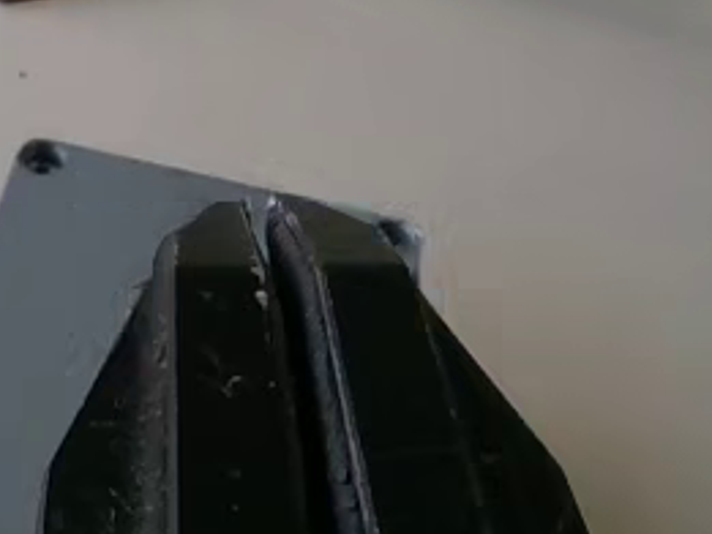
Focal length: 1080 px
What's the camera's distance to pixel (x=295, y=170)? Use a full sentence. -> The camera is separated from pixel (x=295, y=170) by 25.6 cm.
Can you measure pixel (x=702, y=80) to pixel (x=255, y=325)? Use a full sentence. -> Between pixel (x=702, y=80) and pixel (x=255, y=325), the distance is 27.2 cm.
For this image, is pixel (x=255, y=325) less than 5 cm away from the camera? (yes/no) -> no
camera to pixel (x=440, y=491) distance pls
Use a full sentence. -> Pixel (x=440, y=491) is at a depth of 6.4 cm.
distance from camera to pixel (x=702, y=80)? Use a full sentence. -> The distance between the lens and pixel (x=702, y=80) is 31.7 cm.
